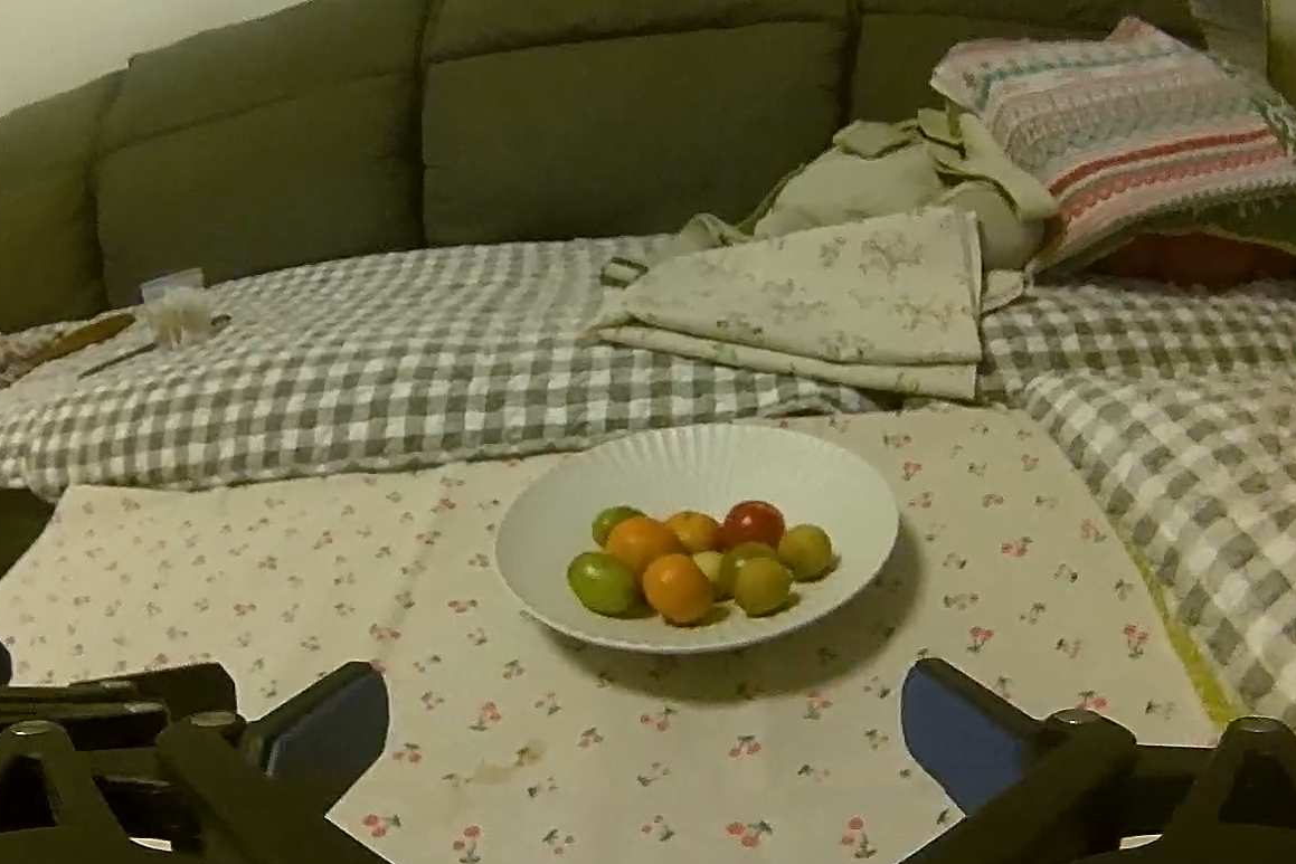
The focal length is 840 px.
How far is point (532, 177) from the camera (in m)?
1.038
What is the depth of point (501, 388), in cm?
62.0
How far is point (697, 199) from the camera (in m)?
1.006
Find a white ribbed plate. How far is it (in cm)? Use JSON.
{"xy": [716, 465], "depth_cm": 51.2}
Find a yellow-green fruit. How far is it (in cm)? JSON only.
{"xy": [766, 581], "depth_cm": 37.9}
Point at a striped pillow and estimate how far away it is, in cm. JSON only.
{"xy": [1133, 126], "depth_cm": 61.8}
